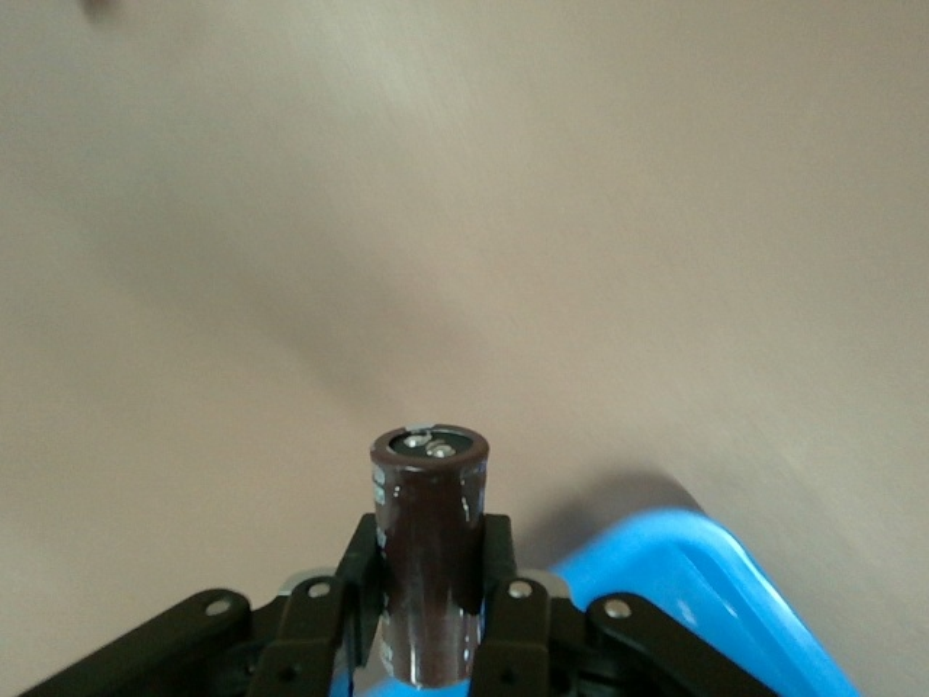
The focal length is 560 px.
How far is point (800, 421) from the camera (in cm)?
26.6
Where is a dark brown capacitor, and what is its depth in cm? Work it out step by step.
Position in the image: (430, 468)
Edges: (382, 556), (479, 556)
Apparent span = 479 − 382 = 97 px
Physical span ≈ 2.4 cm
Distance = focal length × physical span ÷ apparent span = 560 × 2.4 ÷ 97 = 13.9 cm
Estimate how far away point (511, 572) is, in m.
0.13
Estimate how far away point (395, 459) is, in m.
0.13
